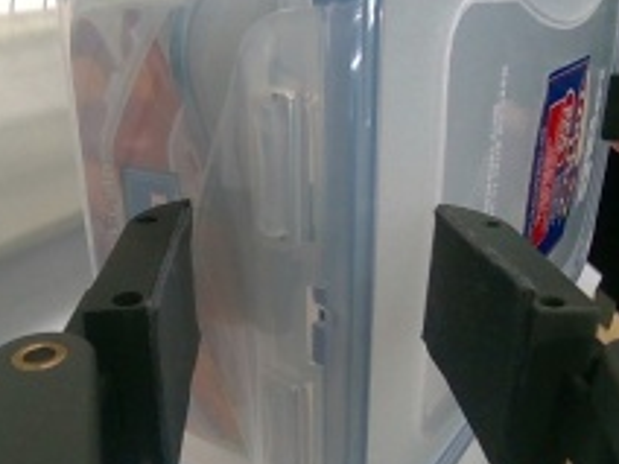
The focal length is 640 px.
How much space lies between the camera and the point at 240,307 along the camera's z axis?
129 millimetres

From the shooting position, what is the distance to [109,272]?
0.09 metres

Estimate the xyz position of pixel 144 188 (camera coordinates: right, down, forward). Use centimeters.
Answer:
(-3.7, -1.0, 14.0)

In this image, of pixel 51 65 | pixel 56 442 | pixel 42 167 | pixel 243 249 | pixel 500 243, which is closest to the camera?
pixel 56 442

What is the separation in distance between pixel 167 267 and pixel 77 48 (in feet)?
0.25

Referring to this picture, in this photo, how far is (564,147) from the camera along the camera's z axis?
0.22 metres

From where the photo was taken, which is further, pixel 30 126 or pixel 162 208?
pixel 30 126

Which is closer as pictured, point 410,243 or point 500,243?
point 500,243

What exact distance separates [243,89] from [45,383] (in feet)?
0.20

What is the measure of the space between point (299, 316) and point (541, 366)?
0.158 feet

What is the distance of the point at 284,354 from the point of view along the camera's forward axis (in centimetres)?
12.4

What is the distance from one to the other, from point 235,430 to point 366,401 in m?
0.04

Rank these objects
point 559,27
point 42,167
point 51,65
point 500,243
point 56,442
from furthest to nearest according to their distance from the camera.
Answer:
point 51,65, point 42,167, point 559,27, point 500,243, point 56,442

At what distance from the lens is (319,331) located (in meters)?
0.12

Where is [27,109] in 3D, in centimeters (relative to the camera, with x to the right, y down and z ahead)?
(-15.3, -6.6, 34.0)

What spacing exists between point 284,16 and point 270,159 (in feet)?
0.08

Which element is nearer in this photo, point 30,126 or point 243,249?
point 243,249

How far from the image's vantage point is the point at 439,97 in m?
0.14

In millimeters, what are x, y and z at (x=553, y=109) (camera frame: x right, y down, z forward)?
(77, -39, 210)

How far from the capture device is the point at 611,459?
0.07 meters

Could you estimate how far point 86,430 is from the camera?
2.38 inches

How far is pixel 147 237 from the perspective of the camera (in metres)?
0.10

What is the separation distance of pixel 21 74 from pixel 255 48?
0.30 m
